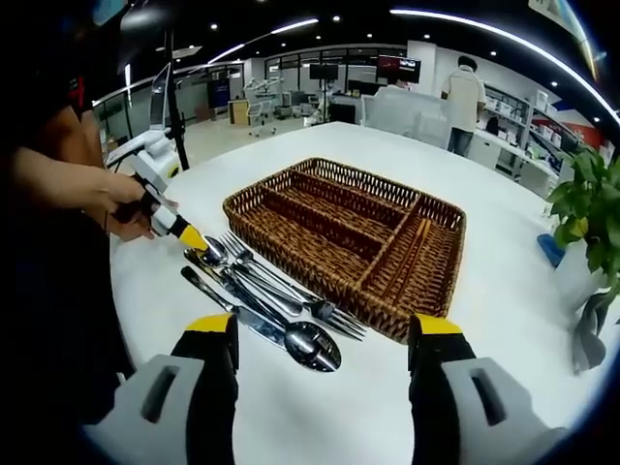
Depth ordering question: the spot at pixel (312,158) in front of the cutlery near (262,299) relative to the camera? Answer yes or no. No
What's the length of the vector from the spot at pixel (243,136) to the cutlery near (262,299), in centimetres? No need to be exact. 403 cm
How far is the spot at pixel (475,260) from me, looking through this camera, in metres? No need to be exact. 0.28 m
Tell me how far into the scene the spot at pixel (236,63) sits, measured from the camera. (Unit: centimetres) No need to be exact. 435 cm
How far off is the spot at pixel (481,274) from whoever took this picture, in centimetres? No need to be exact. 25 cm
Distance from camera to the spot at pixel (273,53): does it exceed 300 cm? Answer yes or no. Yes
